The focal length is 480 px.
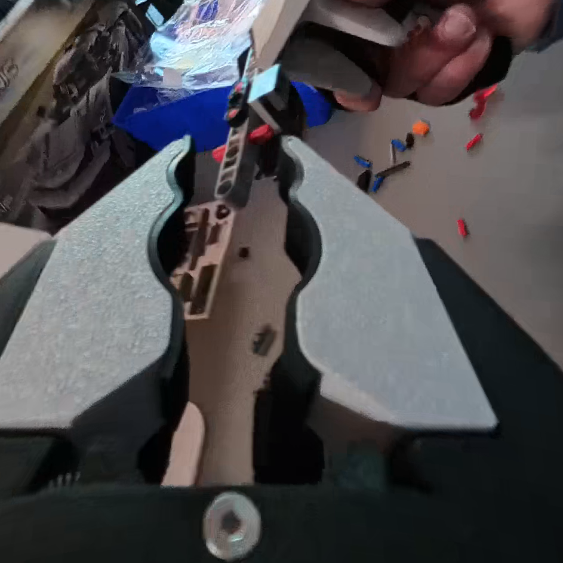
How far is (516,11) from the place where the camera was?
0.767 feet

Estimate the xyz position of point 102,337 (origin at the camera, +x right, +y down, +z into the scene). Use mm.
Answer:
(-28, 8, 74)

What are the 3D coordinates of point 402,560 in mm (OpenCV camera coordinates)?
(11, 26, 54)

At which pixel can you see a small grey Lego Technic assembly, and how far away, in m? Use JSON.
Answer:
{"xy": [235, 173], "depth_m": 0.143}

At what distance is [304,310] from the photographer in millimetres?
82

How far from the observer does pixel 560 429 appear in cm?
7.0

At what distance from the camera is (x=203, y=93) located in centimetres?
49.8

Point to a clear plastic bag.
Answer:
(209, 28)

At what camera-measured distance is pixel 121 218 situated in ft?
0.314

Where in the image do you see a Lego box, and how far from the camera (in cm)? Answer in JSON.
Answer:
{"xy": [8, 110], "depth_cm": 52.0}

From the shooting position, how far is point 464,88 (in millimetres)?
255

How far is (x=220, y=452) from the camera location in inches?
16.09

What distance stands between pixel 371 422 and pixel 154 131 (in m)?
0.604

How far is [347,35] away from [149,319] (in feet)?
0.698

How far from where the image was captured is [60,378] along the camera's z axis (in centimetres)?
6.9

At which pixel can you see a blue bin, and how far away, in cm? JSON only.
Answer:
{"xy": [172, 118], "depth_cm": 56.0}
